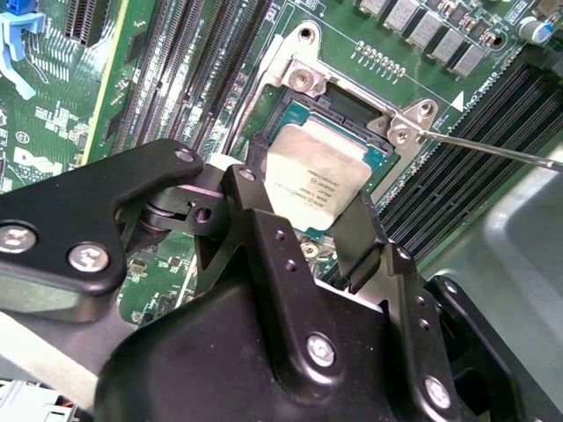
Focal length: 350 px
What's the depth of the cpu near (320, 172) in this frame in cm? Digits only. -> 14.3
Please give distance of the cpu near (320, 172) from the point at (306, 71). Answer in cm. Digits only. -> 4.0
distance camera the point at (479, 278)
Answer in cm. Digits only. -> 16.4
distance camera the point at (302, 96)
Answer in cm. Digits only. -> 13.1
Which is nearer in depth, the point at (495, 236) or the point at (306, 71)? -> point at (306, 71)
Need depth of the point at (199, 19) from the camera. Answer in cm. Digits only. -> 11.6
